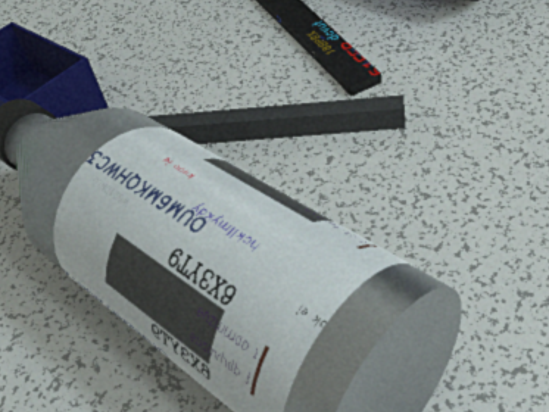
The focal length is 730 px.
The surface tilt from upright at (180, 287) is 48°.
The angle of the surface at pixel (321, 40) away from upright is 90°.
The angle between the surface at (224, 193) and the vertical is 75°.
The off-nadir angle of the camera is 44°.
